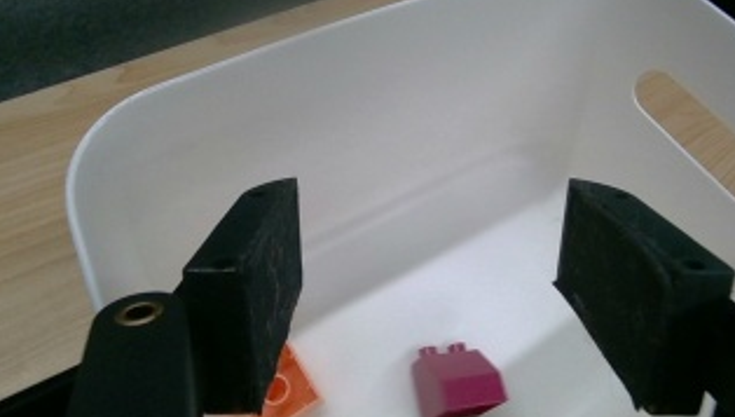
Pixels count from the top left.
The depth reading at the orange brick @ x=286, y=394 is 230 mm.
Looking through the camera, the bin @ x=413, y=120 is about 256 mm away.
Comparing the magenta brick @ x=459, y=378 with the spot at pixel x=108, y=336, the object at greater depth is the magenta brick @ x=459, y=378.
